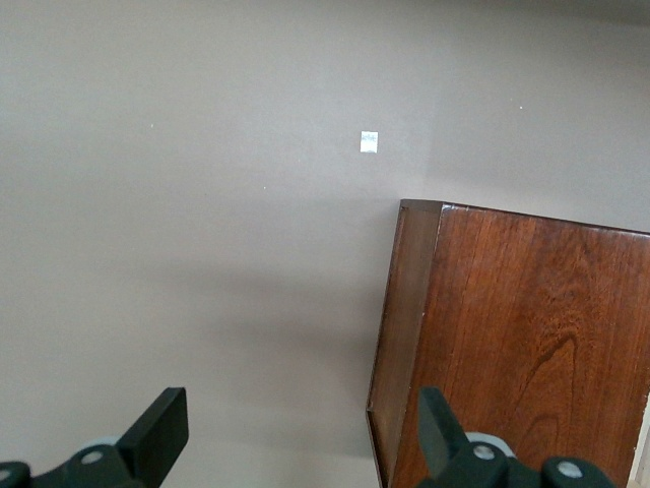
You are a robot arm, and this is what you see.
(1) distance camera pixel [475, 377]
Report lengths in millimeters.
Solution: 403
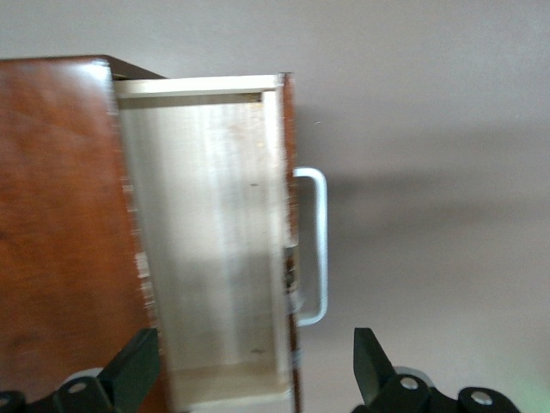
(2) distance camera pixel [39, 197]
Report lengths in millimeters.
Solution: 239
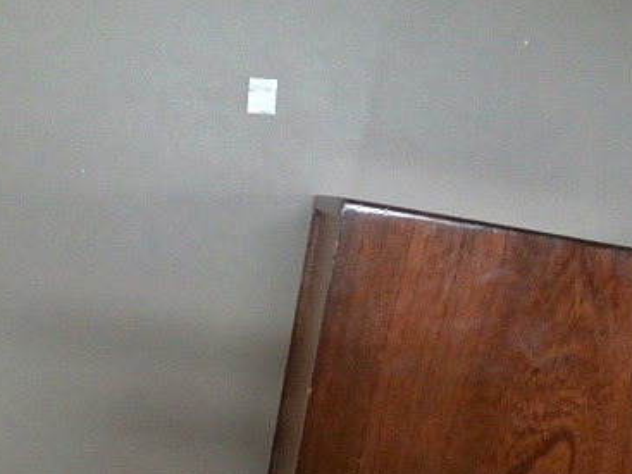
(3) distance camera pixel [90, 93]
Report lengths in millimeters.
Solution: 567
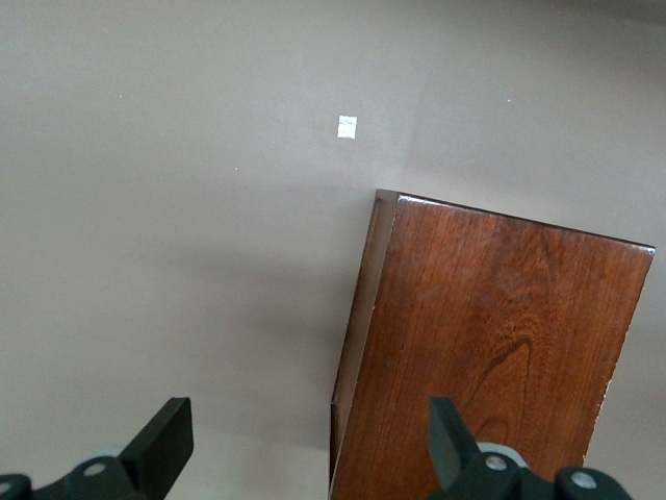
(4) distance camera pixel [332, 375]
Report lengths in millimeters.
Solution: 628
